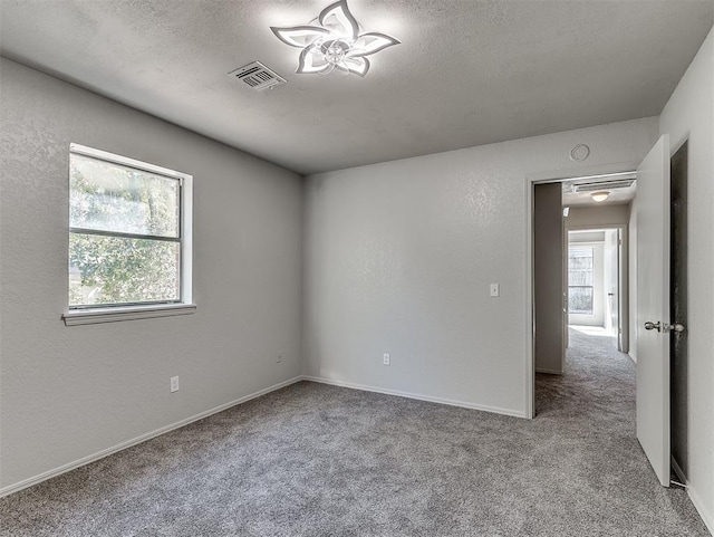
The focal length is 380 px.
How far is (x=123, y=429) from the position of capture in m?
2.72

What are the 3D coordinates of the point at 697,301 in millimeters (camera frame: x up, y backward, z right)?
(-176, -2027, 1795)

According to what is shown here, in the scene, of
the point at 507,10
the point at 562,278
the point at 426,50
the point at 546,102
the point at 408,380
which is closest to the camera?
the point at 507,10

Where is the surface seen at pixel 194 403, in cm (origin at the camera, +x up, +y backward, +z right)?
(-114, -326, -138)

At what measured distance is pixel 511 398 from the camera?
3.39 metres

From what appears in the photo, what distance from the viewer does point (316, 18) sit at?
1.76 meters

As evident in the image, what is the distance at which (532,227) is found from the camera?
333 cm

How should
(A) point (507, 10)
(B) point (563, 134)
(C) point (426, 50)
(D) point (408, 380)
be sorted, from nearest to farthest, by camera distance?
(A) point (507, 10), (C) point (426, 50), (B) point (563, 134), (D) point (408, 380)

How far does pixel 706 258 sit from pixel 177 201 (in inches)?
140

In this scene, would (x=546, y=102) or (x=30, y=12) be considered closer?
(x=30, y=12)

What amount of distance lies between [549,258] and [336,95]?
3710 mm

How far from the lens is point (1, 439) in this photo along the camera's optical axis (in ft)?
6.95

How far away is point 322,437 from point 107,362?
160cm

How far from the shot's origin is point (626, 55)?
208cm

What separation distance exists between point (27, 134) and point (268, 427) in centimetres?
253

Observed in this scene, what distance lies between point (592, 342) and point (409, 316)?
16.0 ft

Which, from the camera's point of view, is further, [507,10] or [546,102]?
[546,102]

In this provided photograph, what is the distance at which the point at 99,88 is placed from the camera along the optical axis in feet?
8.09

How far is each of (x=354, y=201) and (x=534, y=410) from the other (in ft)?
8.85

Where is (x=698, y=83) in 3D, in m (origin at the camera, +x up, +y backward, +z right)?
(0.98, -2.03, 1.80)

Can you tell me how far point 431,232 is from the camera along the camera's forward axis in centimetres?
378

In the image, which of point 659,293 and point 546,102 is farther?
point 546,102

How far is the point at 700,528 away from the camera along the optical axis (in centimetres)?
182
